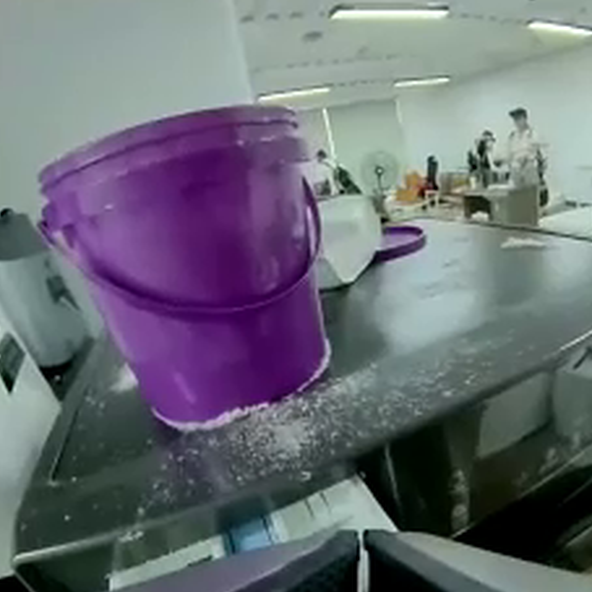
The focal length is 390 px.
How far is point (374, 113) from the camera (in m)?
5.351
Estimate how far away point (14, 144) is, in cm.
99.5
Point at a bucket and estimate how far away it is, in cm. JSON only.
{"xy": [196, 277], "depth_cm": 18.7}
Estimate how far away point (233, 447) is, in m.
0.203
